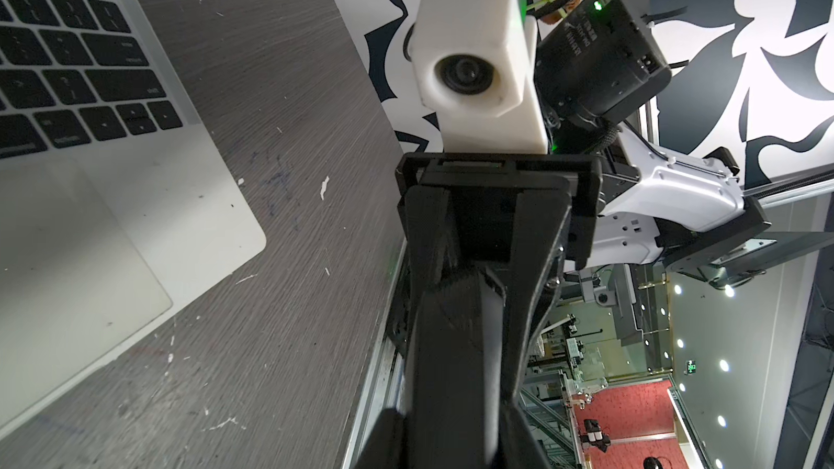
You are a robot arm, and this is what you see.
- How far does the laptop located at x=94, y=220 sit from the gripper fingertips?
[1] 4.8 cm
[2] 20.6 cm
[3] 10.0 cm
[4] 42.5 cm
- 2
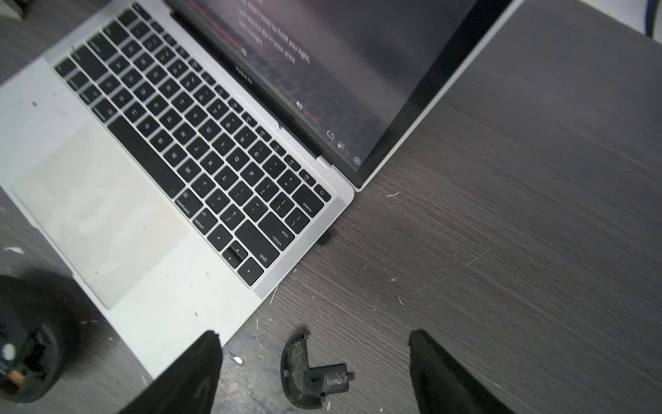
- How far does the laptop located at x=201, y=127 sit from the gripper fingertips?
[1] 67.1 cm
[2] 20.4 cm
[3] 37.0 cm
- 2
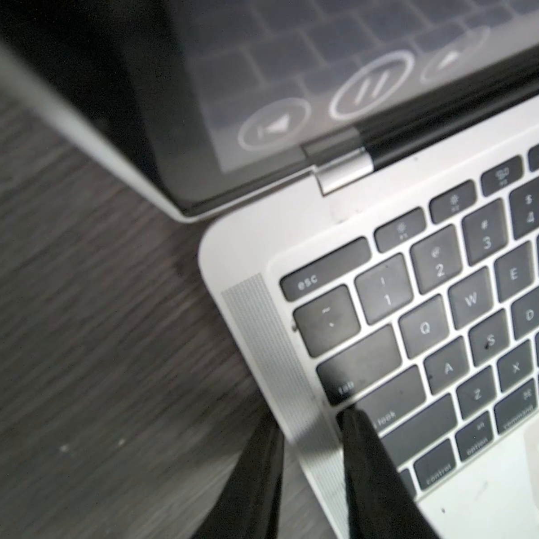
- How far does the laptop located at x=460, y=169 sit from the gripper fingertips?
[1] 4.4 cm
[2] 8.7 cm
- 2
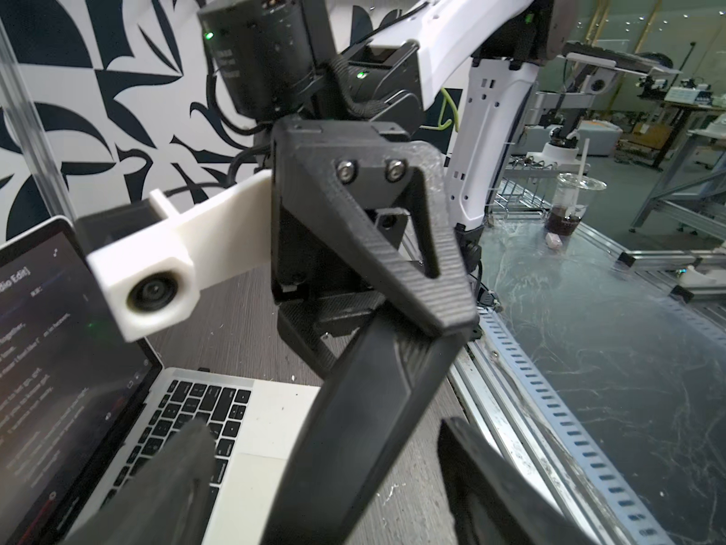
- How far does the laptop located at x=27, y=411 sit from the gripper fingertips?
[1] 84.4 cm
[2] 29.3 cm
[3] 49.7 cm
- 2
